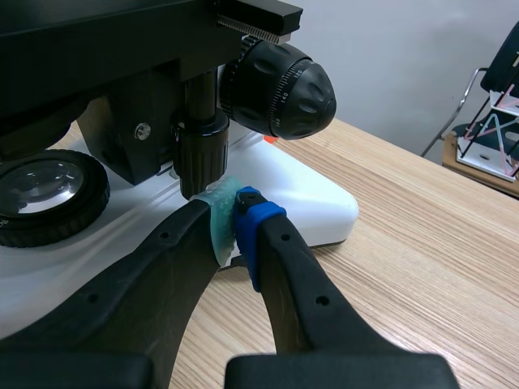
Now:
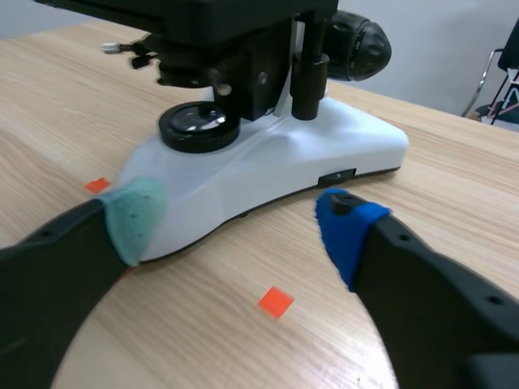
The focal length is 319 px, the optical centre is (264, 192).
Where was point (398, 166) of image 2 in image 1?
[343, 240]
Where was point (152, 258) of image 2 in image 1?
out of view
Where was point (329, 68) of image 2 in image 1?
[246, 120]
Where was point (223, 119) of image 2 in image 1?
[74, 190]
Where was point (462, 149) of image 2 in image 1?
[427, 211]
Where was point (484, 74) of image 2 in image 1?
[466, 93]
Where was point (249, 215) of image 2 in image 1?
hidden
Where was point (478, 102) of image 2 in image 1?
[457, 121]
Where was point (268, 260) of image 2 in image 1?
out of view
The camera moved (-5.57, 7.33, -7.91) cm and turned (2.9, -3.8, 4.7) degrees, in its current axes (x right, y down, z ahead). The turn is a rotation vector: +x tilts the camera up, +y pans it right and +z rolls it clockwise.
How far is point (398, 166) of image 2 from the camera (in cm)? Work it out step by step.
Same point in image 1: (343, 240)
Lens distortion: small
Corrected for the turn = (343, 240) rotated by (-2.9, 3.8, -4.7) degrees = (371, 250)
Parallax in y = 250 - 166 = 84 px
Pixels from centre = 250 - 192 = 58 px
Depth = (focal length × move down - pixels from centre × move ahead) / parallax = (319 × 7.33 - 58 × (-7.91)) / 84 = (2338.27 - (-458.78)) / 84 = 2797.05 / 84 = 33.3 cm
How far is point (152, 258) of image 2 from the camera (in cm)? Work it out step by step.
Same point in image 1: out of view, so can't triangulate
Estimated depth ≈ 23.7 cm
